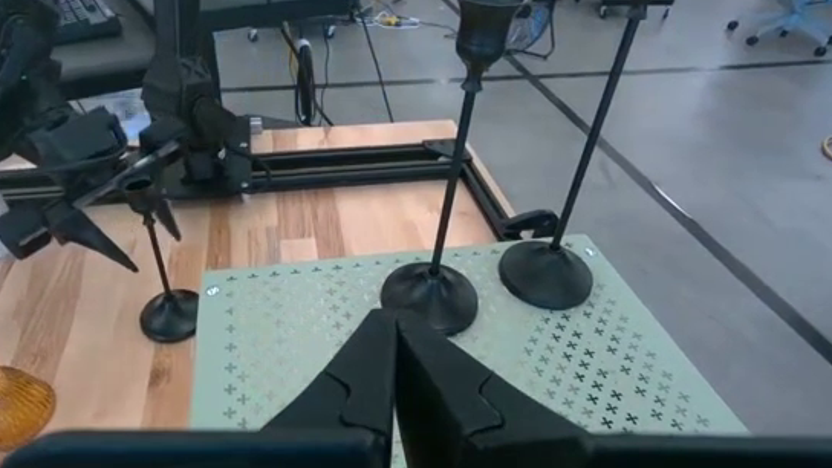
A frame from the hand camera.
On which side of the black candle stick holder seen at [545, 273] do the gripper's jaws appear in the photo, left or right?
left
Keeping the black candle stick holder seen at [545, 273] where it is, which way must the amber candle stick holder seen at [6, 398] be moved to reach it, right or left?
right
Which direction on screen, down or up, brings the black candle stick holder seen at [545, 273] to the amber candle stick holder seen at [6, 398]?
down
